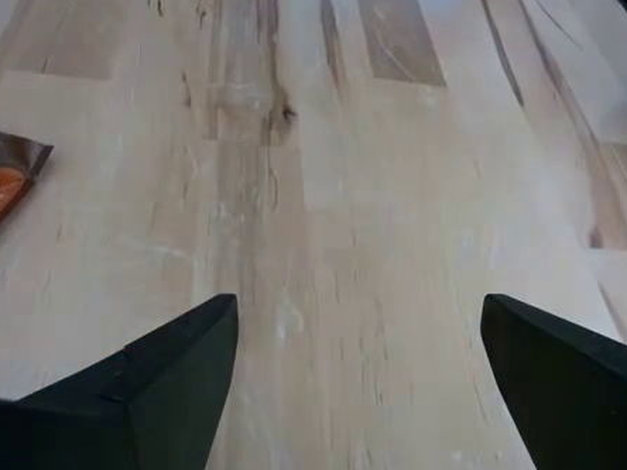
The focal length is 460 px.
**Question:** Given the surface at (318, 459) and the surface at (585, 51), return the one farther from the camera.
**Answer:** surface at (585, 51)

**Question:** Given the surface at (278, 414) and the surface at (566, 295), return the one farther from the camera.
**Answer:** surface at (566, 295)

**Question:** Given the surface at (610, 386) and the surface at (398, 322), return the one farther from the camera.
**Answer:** surface at (398, 322)

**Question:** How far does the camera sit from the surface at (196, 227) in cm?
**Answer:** 17.7

